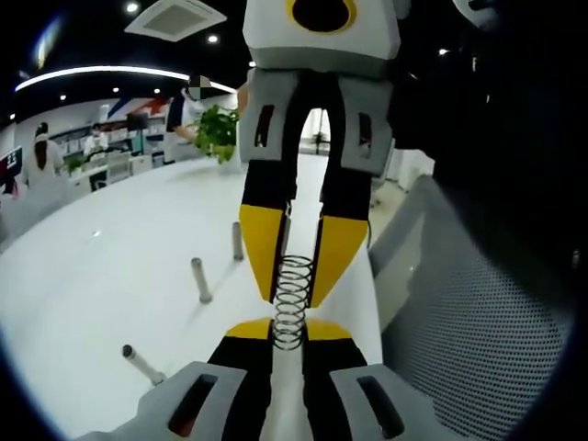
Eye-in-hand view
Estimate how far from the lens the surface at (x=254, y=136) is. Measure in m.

0.089 m.

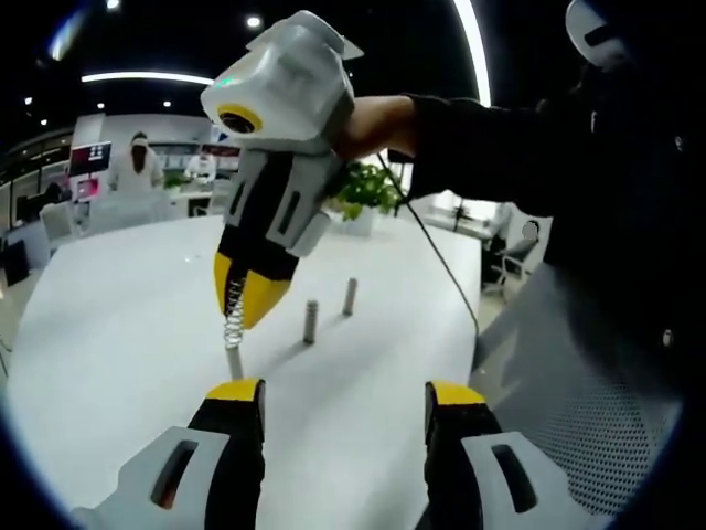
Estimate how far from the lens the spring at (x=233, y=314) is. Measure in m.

0.155 m.

